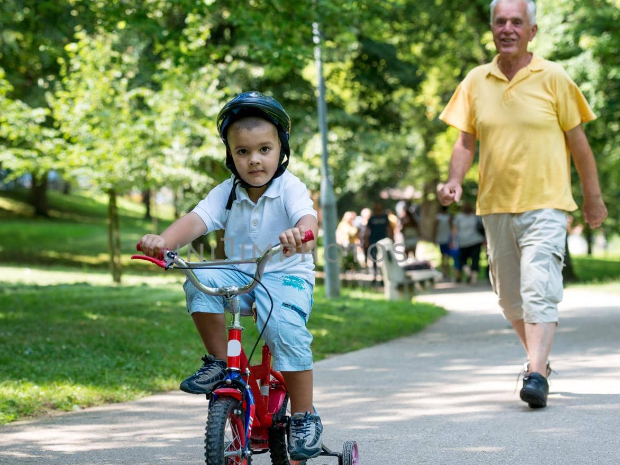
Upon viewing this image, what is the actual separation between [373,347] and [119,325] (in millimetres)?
2749

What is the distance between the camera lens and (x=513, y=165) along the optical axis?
266 inches

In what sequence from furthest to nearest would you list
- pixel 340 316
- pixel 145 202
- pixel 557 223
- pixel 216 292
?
pixel 145 202 > pixel 340 316 > pixel 557 223 > pixel 216 292

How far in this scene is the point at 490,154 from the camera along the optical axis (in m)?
6.85

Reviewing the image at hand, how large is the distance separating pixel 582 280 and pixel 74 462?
2077cm

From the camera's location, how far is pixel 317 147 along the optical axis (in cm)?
2512

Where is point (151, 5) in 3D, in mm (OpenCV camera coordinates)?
(-2021, -2891, 12965)

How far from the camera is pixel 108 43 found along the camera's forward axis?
64.8 ft

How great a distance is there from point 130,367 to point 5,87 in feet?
39.5

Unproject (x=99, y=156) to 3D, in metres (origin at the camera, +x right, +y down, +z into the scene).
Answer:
(-3.85, -1.38, 18.56)

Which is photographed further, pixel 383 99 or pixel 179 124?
pixel 383 99

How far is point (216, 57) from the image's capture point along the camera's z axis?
55.7ft

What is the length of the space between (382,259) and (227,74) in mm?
8204

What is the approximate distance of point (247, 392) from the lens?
4.21 metres

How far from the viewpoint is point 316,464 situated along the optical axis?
5.22 m

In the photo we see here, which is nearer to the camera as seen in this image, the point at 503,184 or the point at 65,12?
the point at 503,184

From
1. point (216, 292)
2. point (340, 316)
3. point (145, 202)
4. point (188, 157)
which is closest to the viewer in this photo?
point (216, 292)

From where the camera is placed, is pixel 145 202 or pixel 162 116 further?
pixel 145 202

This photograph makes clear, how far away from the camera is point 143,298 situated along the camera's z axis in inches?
584

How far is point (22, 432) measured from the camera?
19.9ft

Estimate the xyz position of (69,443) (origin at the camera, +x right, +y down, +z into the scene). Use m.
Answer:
(-1.36, 1.19, 5.70)

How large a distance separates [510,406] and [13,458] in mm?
3162

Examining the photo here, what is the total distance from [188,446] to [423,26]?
23676mm
